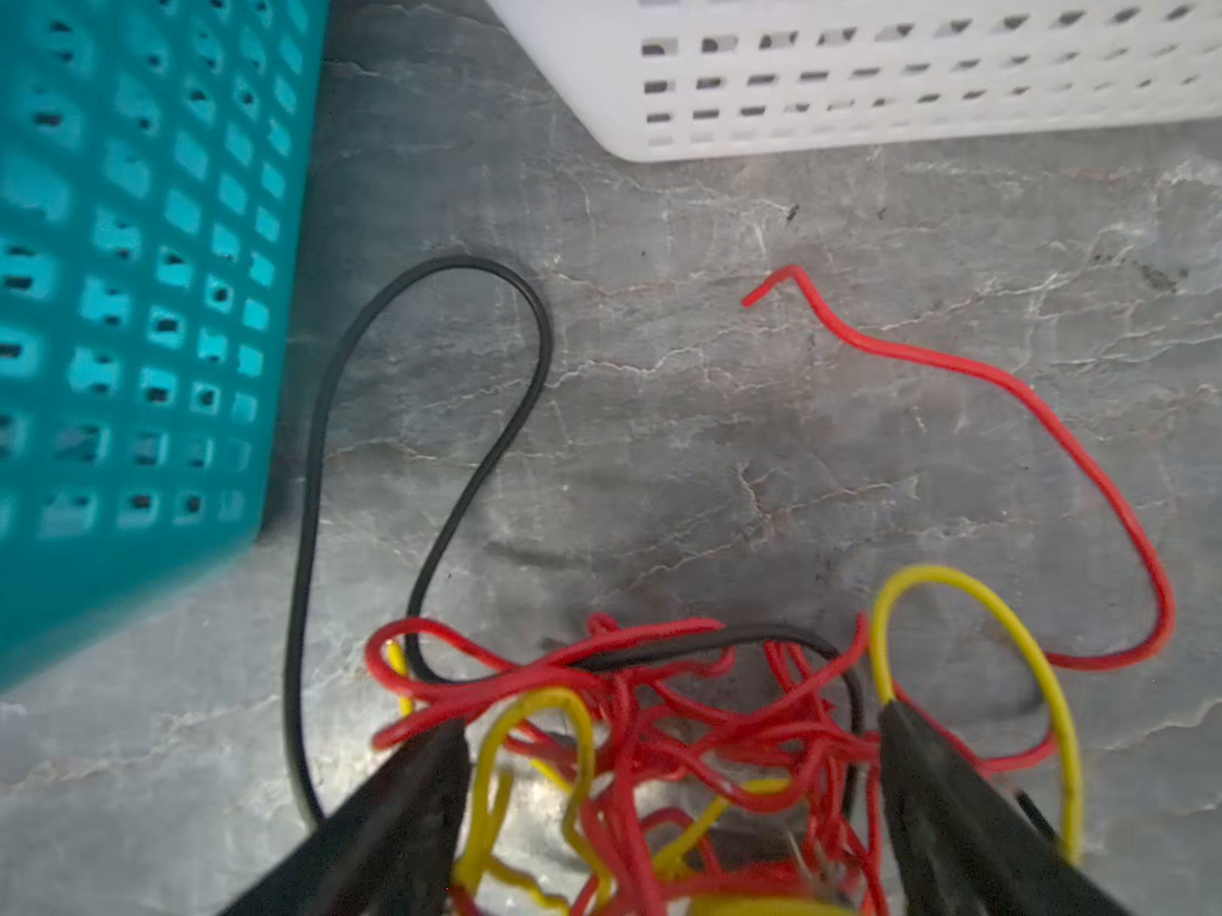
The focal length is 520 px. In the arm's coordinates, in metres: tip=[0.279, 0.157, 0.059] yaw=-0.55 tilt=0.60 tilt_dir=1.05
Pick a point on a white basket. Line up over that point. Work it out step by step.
White basket: pixel (683, 74)
Spot straight below the gripper: (671, 666)
Offset right in the picture ≈ 0.004 m
Offset up in the picture ≈ 0.116 m
Picture right, in the arm's axes = (cos(yaw), sin(yaw)) = (cos(-0.55), sin(-0.55)) = (0.853, -0.523)
Picture up, in the arm's axes = (-sin(yaw), cos(yaw)) = (0.523, 0.853)
Move = offset right · picture right + offset up · picture up = 0.004 · (0.853, -0.523) + 0.116 · (0.523, 0.853) = (0.064, 0.097) m
Target = tip + move = (0.279, 0.157) + (0.064, 0.097) = (0.343, 0.254) m
Length of the move = √(0.064² + 0.097²) = 0.116 m
Lined up before the move (within 0.02 m)? 0.116 ≥ 0.02, so no
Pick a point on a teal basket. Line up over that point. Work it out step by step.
Teal basket: pixel (118, 112)
Spot straight below the gripper: (671, 666)
Offset right in the picture ≈ -0.088 m
Offset up in the picture ≈ 0.097 m
Picture right, in the arm's axes = (cos(yaw), sin(yaw)) = (cos(-0.55), sin(-0.55)) = (0.853, -0.523)
Picture up, in the arm's axes = (-sin(yaw), cos(yaw)) = (0.523, 0.853)
Move = offset right · picture right + offset up · picture up = -0.088 · (0.853, -0.523) + 0.097 · (0.523, 0.853) = (-0.024, 0.129) m
Target = tip + move = (0.279, 0.157) + (-0.024, 0.129) = (0.255, 0.286) m
Length of the move = √((-0.024)² + 0.129²) = 0.131 m
Lined up before the move (within 0.02 m)? 0.131 ≥ 0.02, so no
